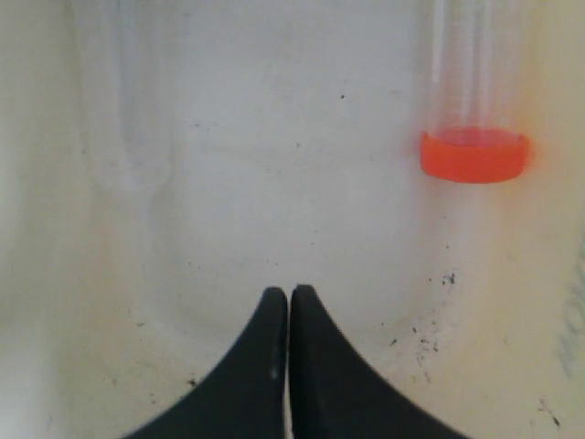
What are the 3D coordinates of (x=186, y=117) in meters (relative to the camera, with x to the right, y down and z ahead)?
(-0.040, -0.031, 0.172)

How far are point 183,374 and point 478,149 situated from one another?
159mm

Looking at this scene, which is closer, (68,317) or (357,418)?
(357,418)

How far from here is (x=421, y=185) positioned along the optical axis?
179 millimetres

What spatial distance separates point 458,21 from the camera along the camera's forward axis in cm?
15.5

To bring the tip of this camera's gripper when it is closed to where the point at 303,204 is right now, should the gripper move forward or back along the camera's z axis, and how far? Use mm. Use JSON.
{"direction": "forward", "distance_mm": 64}

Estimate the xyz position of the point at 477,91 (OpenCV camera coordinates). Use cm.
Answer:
(6.5, -3.8, 15.9)

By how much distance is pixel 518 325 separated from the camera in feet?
0.55

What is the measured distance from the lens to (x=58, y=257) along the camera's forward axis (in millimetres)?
153

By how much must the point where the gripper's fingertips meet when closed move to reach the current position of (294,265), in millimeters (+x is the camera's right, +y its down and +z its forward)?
(2, -4, 74)

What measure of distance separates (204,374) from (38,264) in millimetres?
98

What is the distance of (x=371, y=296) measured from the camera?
0.20 metres

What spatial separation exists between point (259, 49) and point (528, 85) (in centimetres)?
9.4

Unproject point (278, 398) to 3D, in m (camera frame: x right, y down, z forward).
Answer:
(-0.002, 0.030, 0.069)

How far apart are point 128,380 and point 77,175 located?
91 millimetres

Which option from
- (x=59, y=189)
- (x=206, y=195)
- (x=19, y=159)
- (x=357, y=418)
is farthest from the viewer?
(x=206, y=195)

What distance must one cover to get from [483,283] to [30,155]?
0.18m

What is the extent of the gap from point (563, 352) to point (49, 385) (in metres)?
0.16

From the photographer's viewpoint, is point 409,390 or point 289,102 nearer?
point 289,102

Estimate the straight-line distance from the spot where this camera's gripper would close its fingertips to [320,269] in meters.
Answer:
0.08

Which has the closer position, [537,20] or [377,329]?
[537,20]

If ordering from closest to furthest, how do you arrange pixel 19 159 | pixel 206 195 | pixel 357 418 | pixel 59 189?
pixel 357 418 < pixel 19 159 < pixel 59 189 < pixel 206 195

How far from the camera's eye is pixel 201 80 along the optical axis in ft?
0.55

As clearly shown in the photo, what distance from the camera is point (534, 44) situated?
0.495 ft

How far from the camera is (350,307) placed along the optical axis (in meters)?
0.20

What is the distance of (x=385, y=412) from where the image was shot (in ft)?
0.21

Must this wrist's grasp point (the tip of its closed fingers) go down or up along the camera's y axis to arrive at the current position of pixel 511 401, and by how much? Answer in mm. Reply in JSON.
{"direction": "down", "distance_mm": 42}
